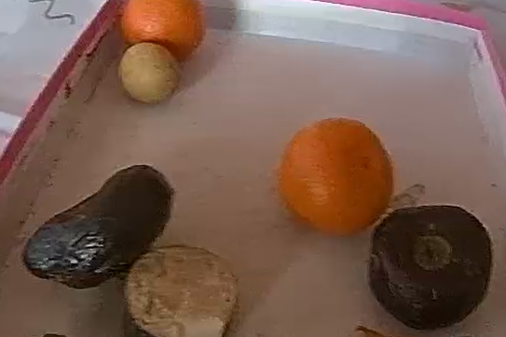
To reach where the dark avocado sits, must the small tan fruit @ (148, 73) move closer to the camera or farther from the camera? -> closer
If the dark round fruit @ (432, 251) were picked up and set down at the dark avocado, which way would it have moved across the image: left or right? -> left
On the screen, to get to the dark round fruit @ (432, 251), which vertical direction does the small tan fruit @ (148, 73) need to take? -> down
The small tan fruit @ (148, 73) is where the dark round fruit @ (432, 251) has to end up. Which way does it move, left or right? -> left
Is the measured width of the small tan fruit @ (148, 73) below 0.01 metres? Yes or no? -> no
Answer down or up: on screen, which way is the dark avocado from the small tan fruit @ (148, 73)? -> down
